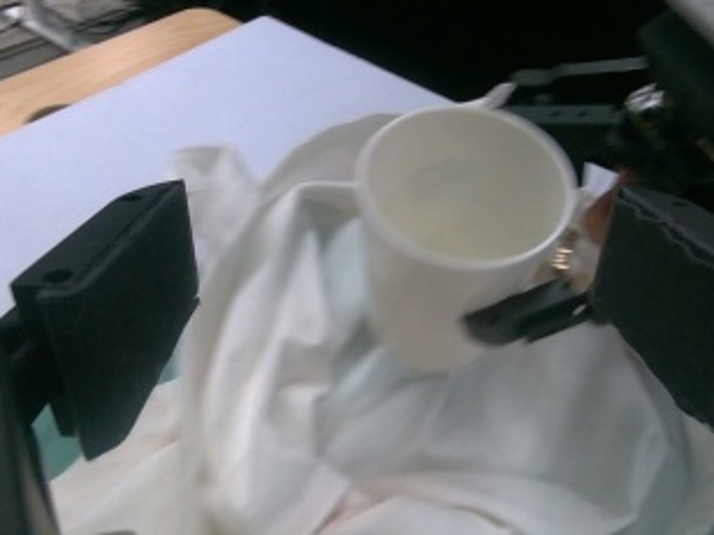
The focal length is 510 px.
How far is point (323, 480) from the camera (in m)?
0.172
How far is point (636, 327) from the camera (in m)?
0.087
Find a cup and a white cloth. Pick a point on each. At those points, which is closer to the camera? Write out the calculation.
Cup: pixel (464, 174), depth ≈ 20.5 cm
White cloth: pixel (395, 450), depth ≈ 25.8 cm
Comparison: 20.5 < 25.8
Closer: cup
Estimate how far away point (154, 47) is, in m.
0.520
